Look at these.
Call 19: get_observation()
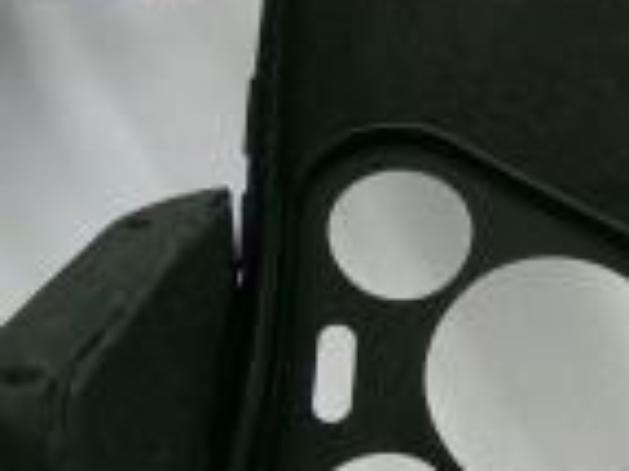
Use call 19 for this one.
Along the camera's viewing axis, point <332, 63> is 12.2 cm out.
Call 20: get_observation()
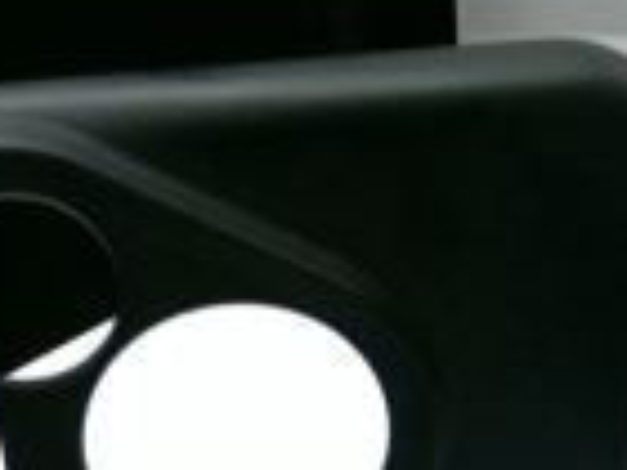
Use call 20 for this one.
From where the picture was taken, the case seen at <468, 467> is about 8.0 cm away.
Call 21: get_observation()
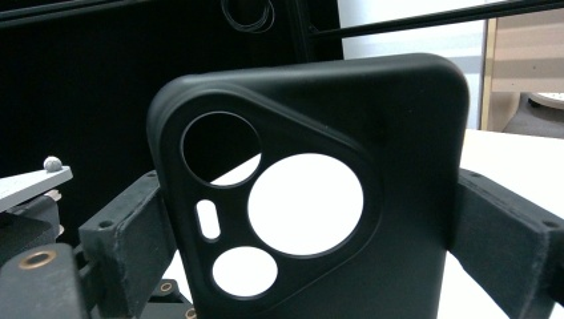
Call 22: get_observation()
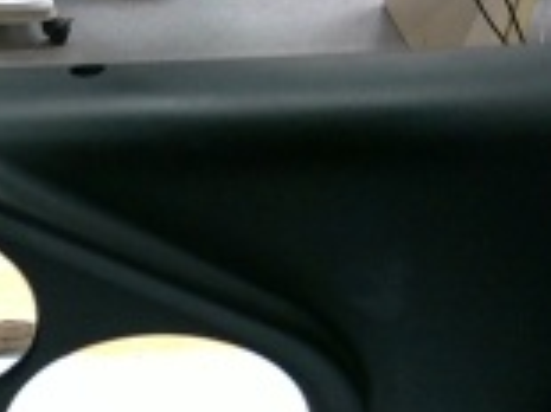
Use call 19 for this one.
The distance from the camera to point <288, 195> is 11.3 cm.
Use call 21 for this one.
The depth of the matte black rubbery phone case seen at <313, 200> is 7.3 cm.
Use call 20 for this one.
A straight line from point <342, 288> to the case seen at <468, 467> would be 1.9 cm long.
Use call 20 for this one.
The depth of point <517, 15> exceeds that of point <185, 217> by 167.1 cm.
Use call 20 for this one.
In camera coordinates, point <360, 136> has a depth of 7.4 cm.
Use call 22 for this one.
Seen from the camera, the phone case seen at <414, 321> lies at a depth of 7.2 cm.
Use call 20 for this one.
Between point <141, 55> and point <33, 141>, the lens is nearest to point <33, 141>.
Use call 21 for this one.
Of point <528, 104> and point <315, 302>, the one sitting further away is point <528, 104>.
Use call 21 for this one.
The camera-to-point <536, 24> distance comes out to 106.4 cm.
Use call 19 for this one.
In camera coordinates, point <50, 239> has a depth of 24.1 cm.
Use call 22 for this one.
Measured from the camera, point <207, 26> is 187.5 cm away.
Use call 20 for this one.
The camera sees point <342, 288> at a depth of 7.6 cm.
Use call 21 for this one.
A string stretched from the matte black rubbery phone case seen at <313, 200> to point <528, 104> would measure 221.8 cm.
